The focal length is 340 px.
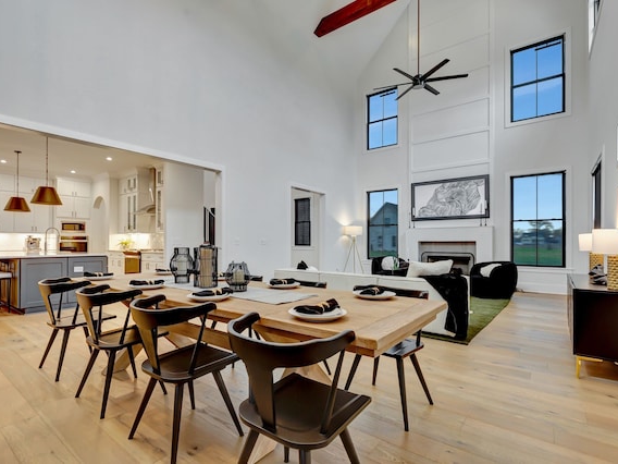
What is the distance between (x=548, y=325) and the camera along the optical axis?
423 centimetres

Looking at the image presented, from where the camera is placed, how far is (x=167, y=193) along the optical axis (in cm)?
651

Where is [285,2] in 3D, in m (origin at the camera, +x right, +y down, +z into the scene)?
(-0.43, -4.13, 6.04)

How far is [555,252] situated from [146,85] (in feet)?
25.2

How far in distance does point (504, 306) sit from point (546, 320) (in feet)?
2.99

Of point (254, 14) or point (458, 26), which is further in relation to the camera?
point (458, 26)

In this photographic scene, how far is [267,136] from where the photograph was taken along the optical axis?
20.2 feet

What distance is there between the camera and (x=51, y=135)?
11.7 feet

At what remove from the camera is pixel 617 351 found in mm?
2558

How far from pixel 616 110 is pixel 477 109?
3.84 metres

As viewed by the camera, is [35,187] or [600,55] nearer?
[600,55]

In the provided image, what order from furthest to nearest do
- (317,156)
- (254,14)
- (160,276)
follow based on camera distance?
(317,156)
(254,14)
(160,276)

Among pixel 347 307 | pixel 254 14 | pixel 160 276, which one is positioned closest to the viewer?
pixel 347 307

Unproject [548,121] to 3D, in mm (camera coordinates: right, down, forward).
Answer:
(4690, -2163, 6702)

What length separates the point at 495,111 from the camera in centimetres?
721

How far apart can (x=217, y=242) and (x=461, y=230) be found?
518cm

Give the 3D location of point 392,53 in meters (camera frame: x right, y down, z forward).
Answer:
(2.07, -4.44, 8.43)

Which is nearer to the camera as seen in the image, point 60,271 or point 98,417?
point 98,417

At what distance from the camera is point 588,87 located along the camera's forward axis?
6.22 m

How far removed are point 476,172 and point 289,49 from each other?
15.3 ft

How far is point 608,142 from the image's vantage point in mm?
4297

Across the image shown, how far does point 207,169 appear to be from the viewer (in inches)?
206

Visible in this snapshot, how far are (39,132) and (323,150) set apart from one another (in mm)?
5375
